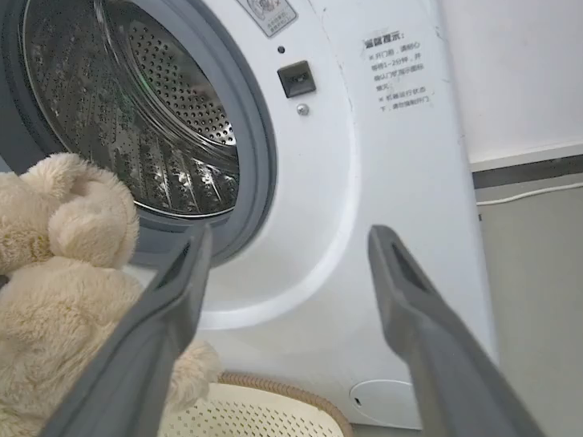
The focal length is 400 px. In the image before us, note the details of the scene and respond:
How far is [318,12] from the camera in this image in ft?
0.732

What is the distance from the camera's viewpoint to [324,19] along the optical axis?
0.736 feet

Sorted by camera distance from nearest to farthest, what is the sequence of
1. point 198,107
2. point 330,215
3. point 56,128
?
point 330,215, point 198,107, point 56,128

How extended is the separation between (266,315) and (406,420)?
0.740 feet

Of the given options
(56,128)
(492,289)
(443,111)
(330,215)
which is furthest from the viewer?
(492,289)

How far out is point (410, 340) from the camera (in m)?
0.082

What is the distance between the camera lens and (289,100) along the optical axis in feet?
0.926

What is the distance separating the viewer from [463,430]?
0.206 feet

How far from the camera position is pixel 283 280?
402 millimetres

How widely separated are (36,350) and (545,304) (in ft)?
2.129

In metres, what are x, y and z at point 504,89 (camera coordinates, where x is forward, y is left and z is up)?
(0.716, -0.385, 0.234)

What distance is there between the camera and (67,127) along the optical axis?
46.6 centimetres

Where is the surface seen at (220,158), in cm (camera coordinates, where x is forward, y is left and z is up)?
(42.4, 7.9, 6.6)

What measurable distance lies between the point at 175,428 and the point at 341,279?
365mm

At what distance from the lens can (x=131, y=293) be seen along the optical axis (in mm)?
277

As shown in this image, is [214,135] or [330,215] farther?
[214,135]

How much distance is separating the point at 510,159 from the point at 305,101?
2.197ft

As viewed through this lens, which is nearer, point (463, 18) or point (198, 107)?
point (198, 107)

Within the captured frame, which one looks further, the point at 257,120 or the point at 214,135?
the point at 214,135

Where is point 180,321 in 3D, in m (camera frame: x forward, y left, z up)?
(0.082, 0.023, -0.022)

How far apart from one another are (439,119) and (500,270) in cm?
52.8

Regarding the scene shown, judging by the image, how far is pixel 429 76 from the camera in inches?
9.01

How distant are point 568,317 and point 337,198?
18.22 inches
